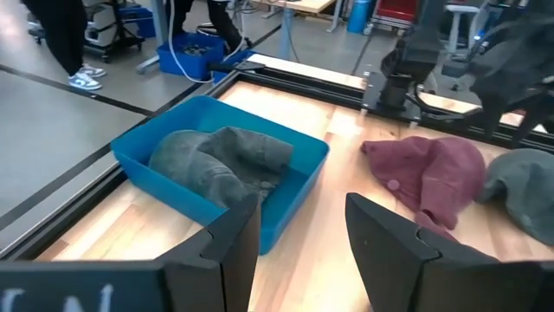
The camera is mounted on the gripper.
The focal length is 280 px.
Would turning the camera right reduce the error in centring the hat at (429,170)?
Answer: yes
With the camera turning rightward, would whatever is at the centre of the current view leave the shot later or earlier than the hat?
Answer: earlier
